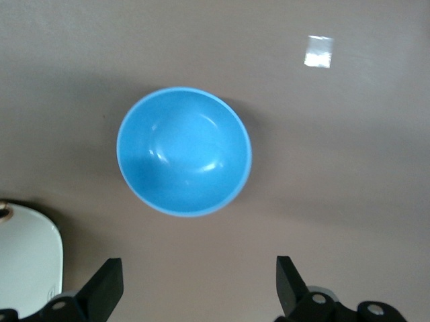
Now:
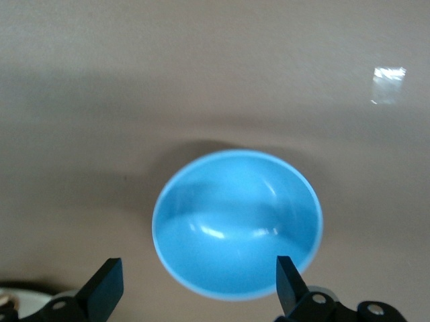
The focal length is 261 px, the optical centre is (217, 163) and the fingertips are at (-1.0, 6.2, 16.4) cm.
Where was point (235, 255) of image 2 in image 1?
[182, 182]
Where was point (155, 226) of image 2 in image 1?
[119, 152]
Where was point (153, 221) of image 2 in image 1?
[117, 146]
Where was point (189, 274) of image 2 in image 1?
[149, 195]
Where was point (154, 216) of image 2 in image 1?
[118, 141]
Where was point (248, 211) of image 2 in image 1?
[194, 145]
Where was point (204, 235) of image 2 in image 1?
[160, 160]
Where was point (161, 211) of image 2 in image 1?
[124, 138]
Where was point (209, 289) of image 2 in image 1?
[165, 207]
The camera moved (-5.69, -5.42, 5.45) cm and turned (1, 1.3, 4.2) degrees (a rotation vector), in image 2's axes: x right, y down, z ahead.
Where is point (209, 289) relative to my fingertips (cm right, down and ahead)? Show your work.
Match in image 1: (165, 207)
Lens distortion: small
Corrected for the turn = (165, 207) rotated by (-1, -1.3, -4.2) degrees = (162, 216)
Shift in y = 216 − 289 = -73 px
Pixels from centre = 216 − 163 = 53 px
Depth = (focal length × move down − pixels from centre × move ahead) / shift = (261 × (-5.42) − 53 × 5.45) / (-73) = (-1414.62 − 288.85) / (-73) = -1703.47 / (-73) = 23.3 cm
Right of the camera = (x − centre x) × depth / focal length = (209 − 217) × 23.3 / 261 = -0.7 cm
Down from the camera = (y − centre y) × depth / focal length = (289 − 163) × 23.3 / 261 = 11.2 cm
Offset = (right, down, depth) − fingertips = (-0.7, 11.2, 23.3) − (-1.0, 6.2, 16.4) = (0.3, 5.0, 6.9) cm
Would closing now pinch that exact spot? no
